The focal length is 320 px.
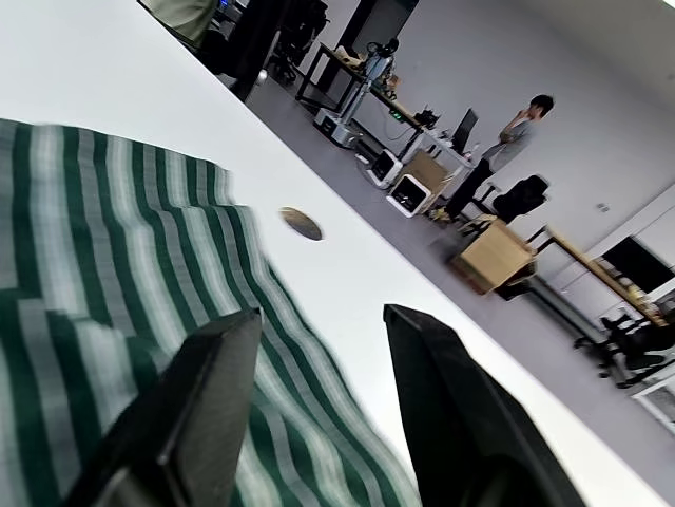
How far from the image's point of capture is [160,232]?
0.22 metres

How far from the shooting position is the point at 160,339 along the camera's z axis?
0.568ft

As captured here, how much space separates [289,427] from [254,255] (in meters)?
0.14

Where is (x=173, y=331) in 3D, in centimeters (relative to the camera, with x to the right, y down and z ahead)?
(-9.0, 3.0, 18.1)

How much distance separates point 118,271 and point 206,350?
0.15 m

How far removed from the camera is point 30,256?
0.16 m

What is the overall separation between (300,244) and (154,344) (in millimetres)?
186

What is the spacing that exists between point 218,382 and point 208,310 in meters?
0.15

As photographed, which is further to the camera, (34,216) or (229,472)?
(34,216)

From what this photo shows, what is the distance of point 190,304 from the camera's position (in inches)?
7.83

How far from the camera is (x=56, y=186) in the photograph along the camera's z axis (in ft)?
0.64

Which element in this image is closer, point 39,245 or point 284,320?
point 39,245

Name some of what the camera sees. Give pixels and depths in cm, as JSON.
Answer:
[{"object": "striped fabric", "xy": [117, 265], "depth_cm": 18.9}, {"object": "small round disc", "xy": [303, 222], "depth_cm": 36.7}]

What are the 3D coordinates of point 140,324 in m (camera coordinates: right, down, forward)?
(-0.104, 0.025, 0.173)

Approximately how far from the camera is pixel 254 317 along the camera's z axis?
9.4 centimetres

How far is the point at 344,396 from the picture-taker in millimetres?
222

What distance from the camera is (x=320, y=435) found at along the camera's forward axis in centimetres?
18.5

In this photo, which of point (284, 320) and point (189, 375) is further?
point (284, 320)
